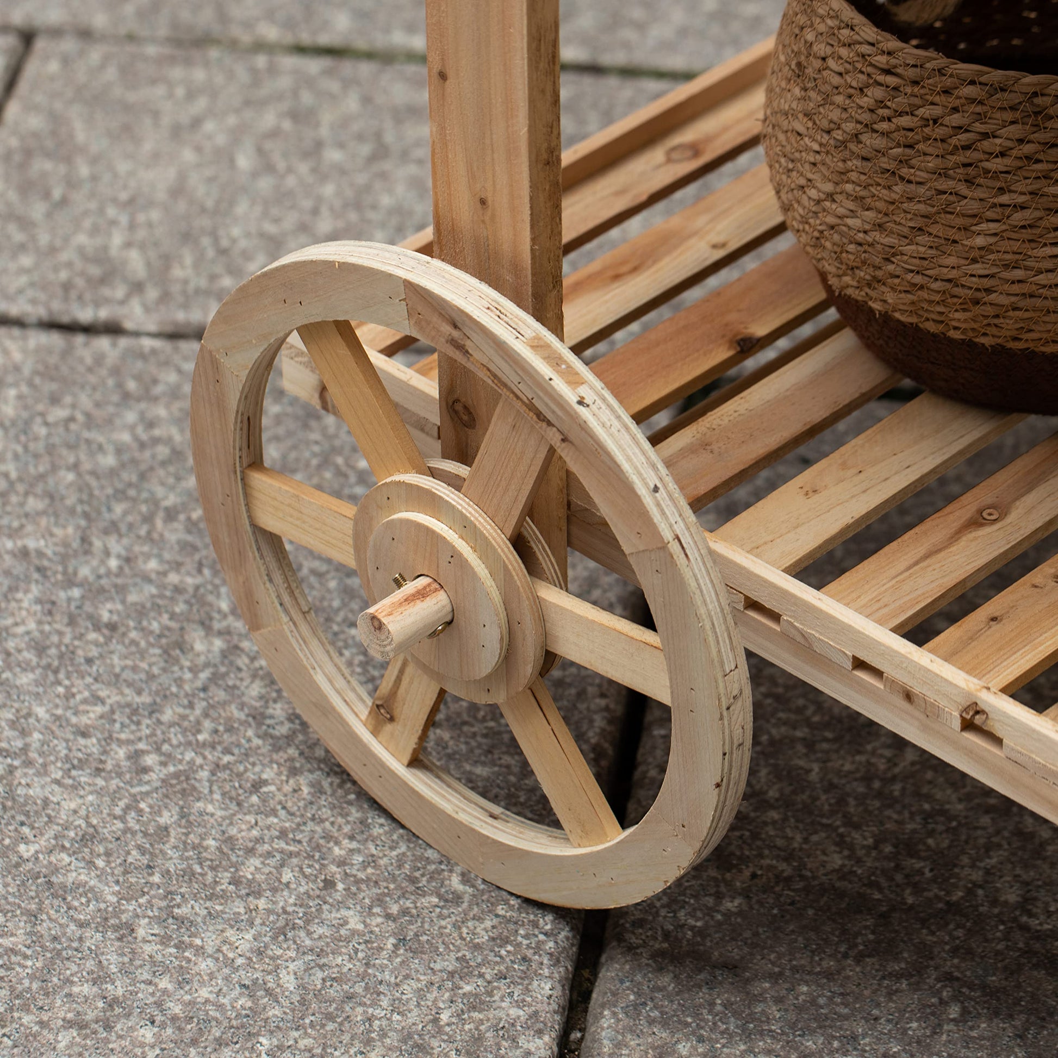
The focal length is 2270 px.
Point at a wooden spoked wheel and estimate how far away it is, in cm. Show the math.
Location: (483, 581)
Opposite edges: (266, 269), (678, 872)
Apparent span = sqrt((678 - 266)^2 + (872 - 269)^2) = 730 px
Physical span: about 28.2 cm
Distance = focal length * physical span / apparent span = 2270 * 28.2 / 730 = 87.7 cm
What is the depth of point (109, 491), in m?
1.220
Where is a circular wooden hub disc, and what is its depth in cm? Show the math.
Location: (468, 578)
Opposite edges: (385, 480), (523, 688)
Apparent span = sqrt((523 - 385)^2 + (688 - 480)^2) = 250 px
Physical span: about 9.6 cm
Distance = focal length * physical span / apparent span = 2270 * 9.6 / 250 = 87.2 cm
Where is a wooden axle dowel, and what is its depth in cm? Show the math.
Location: (405, 618)
Opposite edges: (363, 643), (447, 592)
Apparent span = sqrt((447 - 363)^2 + (643 - 592)^2) = 98 px
Physical span: about 3.8 cm
Distance = focal length * physical span / apparent span = 2270 * 3.8 / 98 = 88.0 cm
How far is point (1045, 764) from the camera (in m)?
0.796
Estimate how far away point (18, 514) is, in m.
1.198
